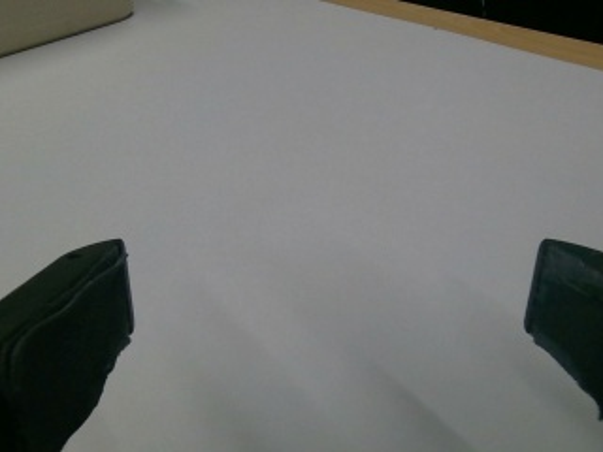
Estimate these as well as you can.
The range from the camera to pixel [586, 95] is 24.4 centimetres.
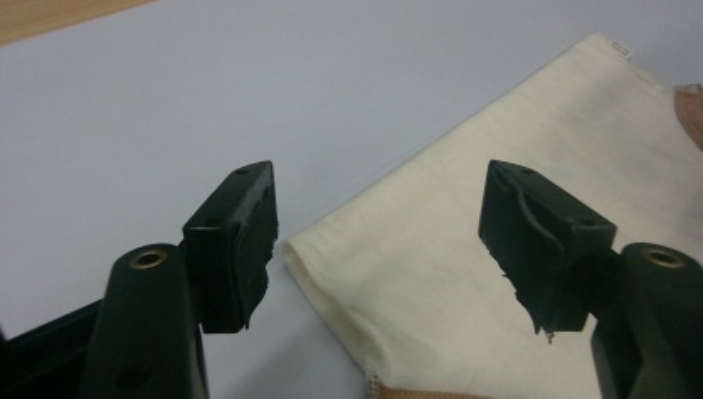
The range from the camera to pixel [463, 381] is 14.3 centimetres.
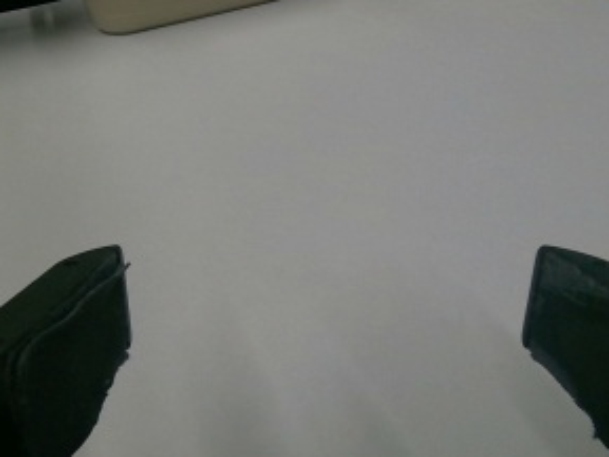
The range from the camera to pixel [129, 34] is 38.6 centimetres.
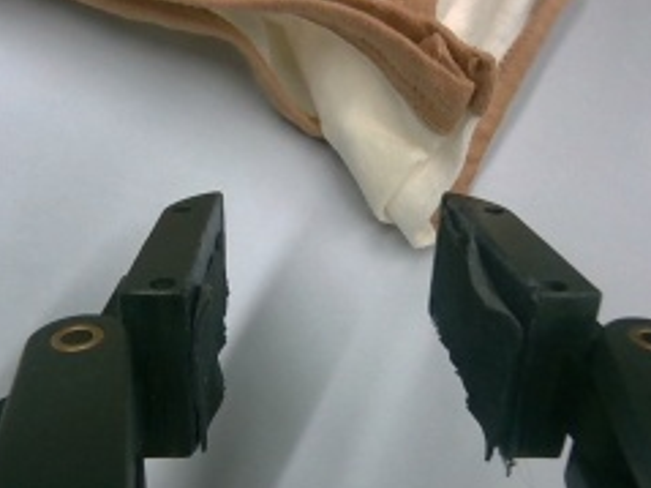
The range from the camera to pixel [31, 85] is 13.8 centimetres.
